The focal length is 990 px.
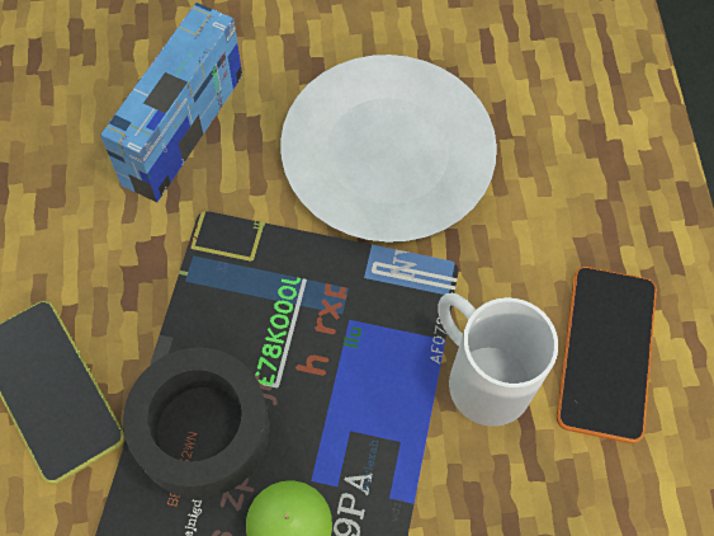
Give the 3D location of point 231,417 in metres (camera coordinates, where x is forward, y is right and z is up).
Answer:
(0.859, -0.108, -0.128)

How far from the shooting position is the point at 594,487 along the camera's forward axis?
0.84 metres

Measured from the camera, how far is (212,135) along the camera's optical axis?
38.39 inches

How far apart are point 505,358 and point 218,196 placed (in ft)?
1.02

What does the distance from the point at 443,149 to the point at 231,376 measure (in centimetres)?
31.2

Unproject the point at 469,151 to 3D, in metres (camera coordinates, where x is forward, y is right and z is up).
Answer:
(0.957, 0.109, 0.112)

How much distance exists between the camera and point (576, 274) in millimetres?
913

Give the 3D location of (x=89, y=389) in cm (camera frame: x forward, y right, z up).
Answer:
(86.1, -23.1, -10.5)

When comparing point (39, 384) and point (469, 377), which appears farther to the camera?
point (39, 384)

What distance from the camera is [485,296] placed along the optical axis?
0.91 meters

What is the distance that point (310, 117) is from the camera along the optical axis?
3.179ft

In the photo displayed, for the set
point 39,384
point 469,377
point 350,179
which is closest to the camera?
point 469,377

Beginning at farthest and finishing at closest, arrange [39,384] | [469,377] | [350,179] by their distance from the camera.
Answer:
[350,179], [39,384], [469,377]

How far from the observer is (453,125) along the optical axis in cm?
97.2

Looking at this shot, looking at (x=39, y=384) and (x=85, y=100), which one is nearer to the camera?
(x=39, y=384)

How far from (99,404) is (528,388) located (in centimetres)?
36.5

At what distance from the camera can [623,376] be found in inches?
34.39

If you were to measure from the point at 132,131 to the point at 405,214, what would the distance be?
25.9cm

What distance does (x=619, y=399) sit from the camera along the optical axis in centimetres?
86.5

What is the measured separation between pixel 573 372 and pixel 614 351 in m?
0.04

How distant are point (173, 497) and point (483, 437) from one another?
26.8 centimetres

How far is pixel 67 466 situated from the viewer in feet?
2.73
